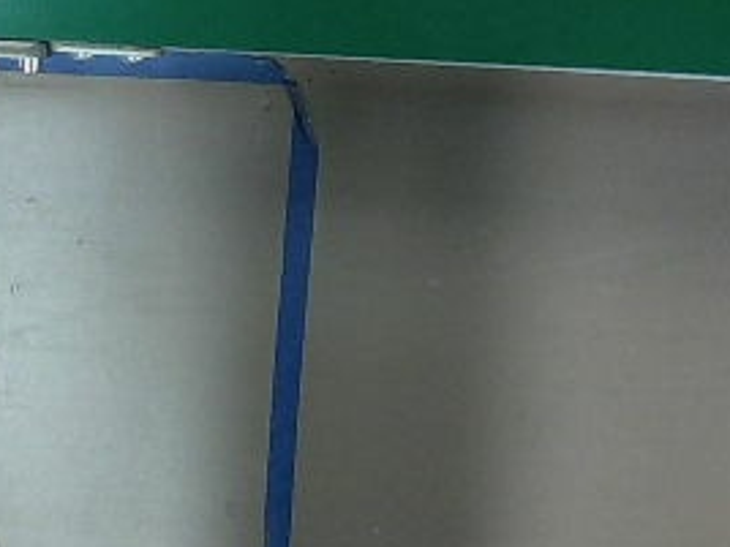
Guess how far the surface at x=12, y=104 is from the lens. [inches]
16.9 in
the camera and the surface at x=464, y=529 less than 8 in apart? True or false?
False
how far away is the surface at x=167, y=170 from the camera in this shot
[inches]
17.4 in
Distance of the surface at x=88, y=311 from the lens (inches)?
17.7 in
How far off is the surface at x=162, y=91 from the surface at x=404, y=134 (inches)?
3.4 in
Please verify whether the lens is less than 10 in from the surface at x=404, y=134. True or false?
False
